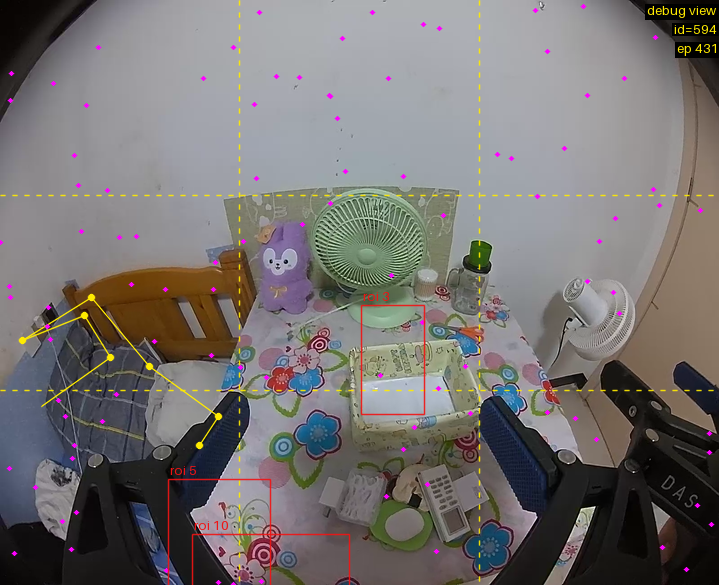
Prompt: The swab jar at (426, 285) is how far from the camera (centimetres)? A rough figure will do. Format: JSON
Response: {"result_cm": 70}

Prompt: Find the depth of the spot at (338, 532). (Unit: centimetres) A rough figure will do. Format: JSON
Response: {"result_cm": 31}

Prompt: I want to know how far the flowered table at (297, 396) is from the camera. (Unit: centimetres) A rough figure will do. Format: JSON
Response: {"result_cm": 51}

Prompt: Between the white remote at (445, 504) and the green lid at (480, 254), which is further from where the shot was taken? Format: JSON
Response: {"result": "green lid"}

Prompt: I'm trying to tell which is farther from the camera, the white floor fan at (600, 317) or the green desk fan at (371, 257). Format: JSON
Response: {"result": "white floor fan"}

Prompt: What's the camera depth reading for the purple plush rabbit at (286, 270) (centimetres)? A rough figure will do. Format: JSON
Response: {"result_cm": 64}

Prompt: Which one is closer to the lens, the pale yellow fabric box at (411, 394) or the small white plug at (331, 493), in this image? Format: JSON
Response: {"result": "small white plug"}

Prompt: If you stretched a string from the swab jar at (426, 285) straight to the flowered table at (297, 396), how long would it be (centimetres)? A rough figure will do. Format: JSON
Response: {"result_cm": 42}

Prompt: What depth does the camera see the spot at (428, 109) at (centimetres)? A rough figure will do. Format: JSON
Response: {"result_cm": 49}

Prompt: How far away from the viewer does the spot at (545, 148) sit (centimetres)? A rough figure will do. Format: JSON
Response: {"result_cm": 52}

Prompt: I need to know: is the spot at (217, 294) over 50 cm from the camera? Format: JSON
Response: {"result": true}

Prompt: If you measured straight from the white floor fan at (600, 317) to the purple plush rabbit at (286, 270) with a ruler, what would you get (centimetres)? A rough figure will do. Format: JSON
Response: {"result_cm": 95}

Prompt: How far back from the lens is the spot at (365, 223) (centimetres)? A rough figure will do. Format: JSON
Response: {"result_cm": 45}

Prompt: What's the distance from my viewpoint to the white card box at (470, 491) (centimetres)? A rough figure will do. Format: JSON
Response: {"result_cm": 33}

